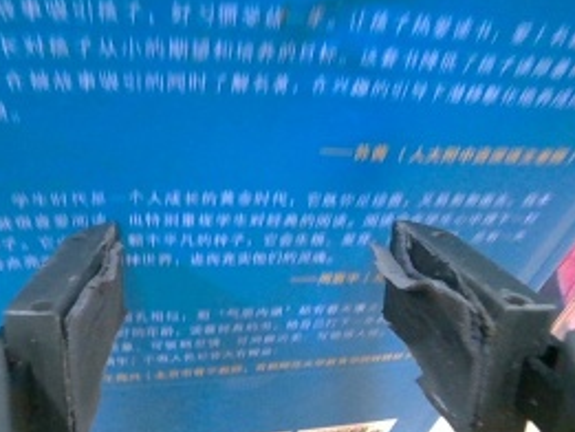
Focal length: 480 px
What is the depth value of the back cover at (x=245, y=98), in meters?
0.091 meters
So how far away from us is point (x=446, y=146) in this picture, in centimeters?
11.0 centimeters
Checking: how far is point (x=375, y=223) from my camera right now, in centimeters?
10.1 centimeters
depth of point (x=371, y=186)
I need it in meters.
0.101 meters
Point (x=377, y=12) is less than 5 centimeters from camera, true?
no
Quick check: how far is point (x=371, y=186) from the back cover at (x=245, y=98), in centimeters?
3.1 centimeters
